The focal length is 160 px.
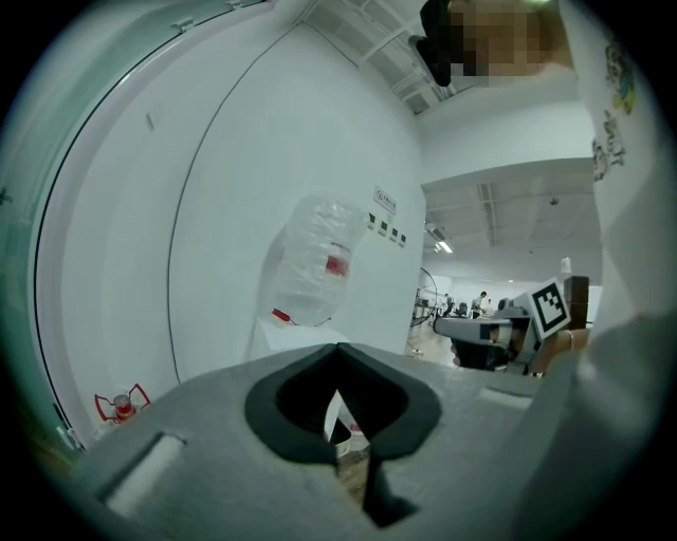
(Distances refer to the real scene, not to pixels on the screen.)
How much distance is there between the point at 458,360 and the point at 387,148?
1455 millimetres

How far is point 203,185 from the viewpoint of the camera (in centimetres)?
43.6

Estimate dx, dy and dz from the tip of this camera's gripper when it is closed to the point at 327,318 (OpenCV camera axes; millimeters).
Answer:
(-47, 143, 479)

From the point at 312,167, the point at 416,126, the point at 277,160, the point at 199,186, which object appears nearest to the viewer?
the point at 199,186

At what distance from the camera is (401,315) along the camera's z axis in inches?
49.93

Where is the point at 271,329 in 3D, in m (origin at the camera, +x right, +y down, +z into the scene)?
(-0.215, 0.202, 0.478)

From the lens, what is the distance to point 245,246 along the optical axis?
1.816ft

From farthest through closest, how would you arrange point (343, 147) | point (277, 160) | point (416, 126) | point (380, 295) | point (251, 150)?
point (416, 126) → point (380, 295) → point (343, 147) → point (277, 160) → point (251, 150)

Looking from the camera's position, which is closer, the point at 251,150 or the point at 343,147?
the point at 251,150

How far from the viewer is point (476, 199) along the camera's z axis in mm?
2644

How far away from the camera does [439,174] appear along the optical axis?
1328 millimetres

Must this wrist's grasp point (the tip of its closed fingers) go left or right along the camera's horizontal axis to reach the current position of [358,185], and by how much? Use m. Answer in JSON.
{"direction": "right", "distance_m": 0.115}

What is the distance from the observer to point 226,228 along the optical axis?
19.91 inches

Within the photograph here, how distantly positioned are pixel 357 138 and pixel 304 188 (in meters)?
0.589

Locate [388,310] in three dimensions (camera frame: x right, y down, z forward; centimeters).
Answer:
(38.3, 32.4, 114.6)

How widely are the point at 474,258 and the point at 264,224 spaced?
6.990 metres

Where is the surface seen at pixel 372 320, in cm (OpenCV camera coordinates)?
(23.7, 36.4, 103.4)

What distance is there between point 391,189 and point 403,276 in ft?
2.287

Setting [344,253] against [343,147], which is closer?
[344,253]

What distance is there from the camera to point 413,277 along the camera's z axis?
4.477 feet

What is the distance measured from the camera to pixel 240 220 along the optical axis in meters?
0.534

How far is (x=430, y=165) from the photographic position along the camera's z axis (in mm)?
1437

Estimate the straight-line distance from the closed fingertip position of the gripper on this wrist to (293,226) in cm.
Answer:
46.2

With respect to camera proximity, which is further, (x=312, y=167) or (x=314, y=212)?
(x=312, y=167)

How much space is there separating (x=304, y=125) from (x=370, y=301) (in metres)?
1.092

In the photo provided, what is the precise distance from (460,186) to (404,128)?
0.850 m

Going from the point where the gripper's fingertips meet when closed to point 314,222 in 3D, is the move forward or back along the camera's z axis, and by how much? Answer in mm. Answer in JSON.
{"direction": "forward", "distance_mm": 380}
